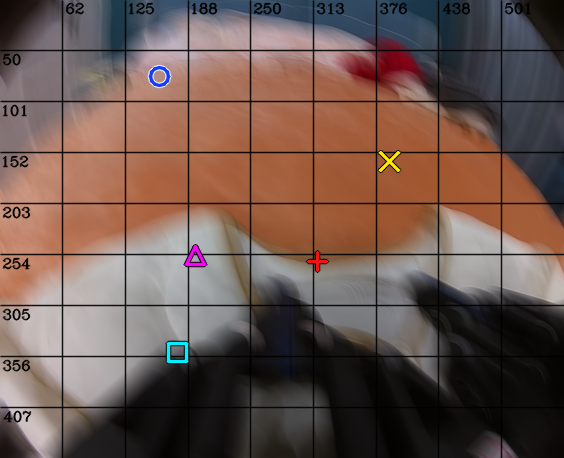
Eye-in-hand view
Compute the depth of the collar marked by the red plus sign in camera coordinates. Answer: ~4.8 inches
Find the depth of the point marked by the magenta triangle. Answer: ~4.0 inches
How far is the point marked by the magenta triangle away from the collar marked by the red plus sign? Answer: ~2.6 inches
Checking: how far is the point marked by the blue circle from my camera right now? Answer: ~21.1 inches
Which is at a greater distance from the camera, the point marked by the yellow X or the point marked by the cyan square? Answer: The point marked by the yellow X
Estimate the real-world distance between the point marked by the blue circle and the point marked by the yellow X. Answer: ~32.5 inches
